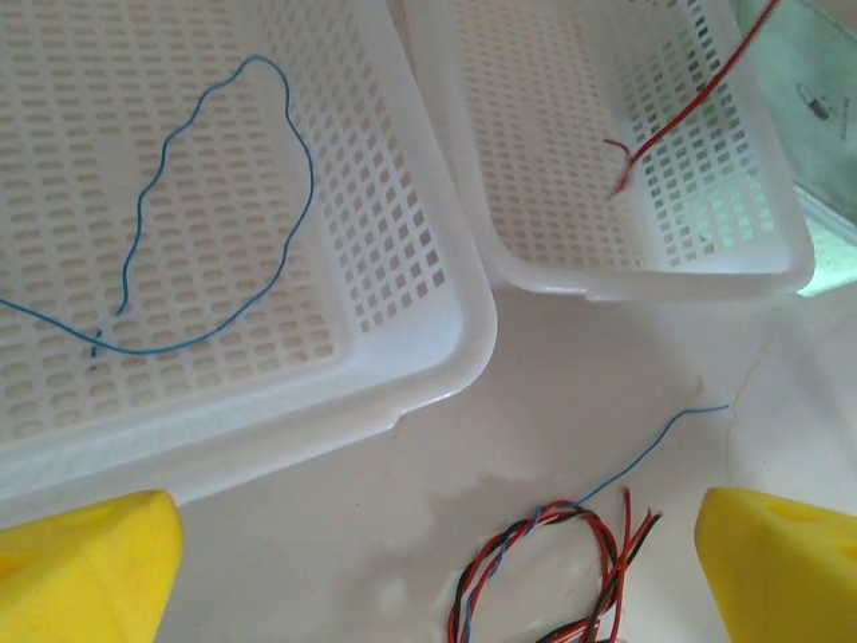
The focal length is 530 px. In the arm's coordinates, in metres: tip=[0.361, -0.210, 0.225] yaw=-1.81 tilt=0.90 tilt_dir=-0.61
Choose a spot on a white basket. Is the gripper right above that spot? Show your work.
White basket: at (528, 81)
Going straight down, the gripper lands at: (275, 523)
Error right in the picture: about 0.169 m
Error up in the picture: about 0.342 m
Picture right, in the arm's axes = (cos(yaw), sin(yaw)) = (cos(-1.81), sin(-1.81)) = (-0.237, -0.972)
Picture up, in the arm's axes = (-sin(yaw), cos(yaw)) = (0.972, -0.237)
Move = error right * picture right + error up * picture up = 0.169 * (-0.237, -0.972) + 0.342 * (0.972, -0.237) = (0.292, -0.245) m
Goal = tip + move = (0.361, -0.210) + (0.292, -0.245) = (0.653, -0.455) m
Length of the move = sqrt(0.292^2 + (-0.245)^2) = 0.381 m
Lined up (within 0.02 m)? 0.381 >= 0.02, so no
